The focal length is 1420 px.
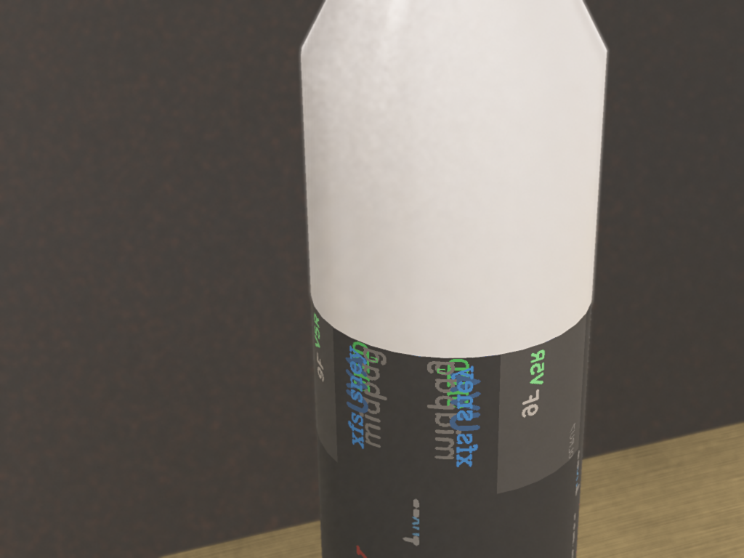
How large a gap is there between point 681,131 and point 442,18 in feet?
2.138

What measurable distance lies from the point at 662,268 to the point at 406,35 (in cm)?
69.8

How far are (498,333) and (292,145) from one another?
0.507 m

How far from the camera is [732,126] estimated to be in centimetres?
100.5

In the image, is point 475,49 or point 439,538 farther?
point 439,538

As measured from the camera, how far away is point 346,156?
15.44 inches

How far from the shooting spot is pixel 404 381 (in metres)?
0.414

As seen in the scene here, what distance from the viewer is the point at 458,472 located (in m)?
0.426

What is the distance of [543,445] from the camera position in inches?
17.01

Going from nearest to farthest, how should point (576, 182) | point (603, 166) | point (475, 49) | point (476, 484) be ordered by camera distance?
point (475, 49) → point (576, 182) → point (476, 484) → point (603, 166)

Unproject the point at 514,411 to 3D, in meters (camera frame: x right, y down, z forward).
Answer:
(0.042, 0.039, 0.420)

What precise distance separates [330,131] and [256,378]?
581 millimetres

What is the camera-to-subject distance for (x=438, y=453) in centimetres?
42.3

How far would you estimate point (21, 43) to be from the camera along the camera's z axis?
80.9cm

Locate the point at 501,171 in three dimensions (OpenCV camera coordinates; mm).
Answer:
(35, -29, 382)

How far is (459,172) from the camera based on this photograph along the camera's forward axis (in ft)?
1.250

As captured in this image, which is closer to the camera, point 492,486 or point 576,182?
point 576,182

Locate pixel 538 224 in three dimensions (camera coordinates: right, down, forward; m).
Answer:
(0.046, -0.015, 0.395)

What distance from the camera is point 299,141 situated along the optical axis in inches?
35.24

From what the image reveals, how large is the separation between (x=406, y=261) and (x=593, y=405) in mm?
703

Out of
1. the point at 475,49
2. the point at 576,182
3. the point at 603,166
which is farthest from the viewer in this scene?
the point at 603,166

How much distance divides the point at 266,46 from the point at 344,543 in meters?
0.463

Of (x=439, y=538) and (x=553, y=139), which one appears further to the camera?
(x=439, y=538)
